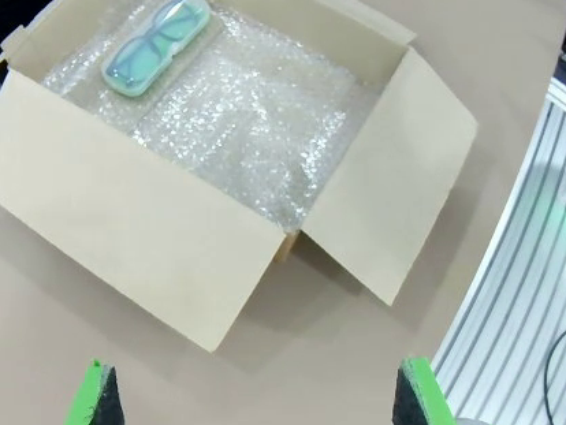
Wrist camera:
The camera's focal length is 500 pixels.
Input: Kindly provide the distance between the point at [450, 345] and the point at [160, 424]. [cm]
Output: Close to 40.8 cm.
Input: From this vantage point, how far off is the point at [399, 164] (cm)?
Output: Somewhere near 47.3 cm.
Input: So is the point at [401, 278] further from the camera than 90 cm, would you say?
Output: No.
Input: How much further away from here is the point at [450, 345] than the point at [56, 294] (cm)?
Output: It's 16.6 cm deeper.
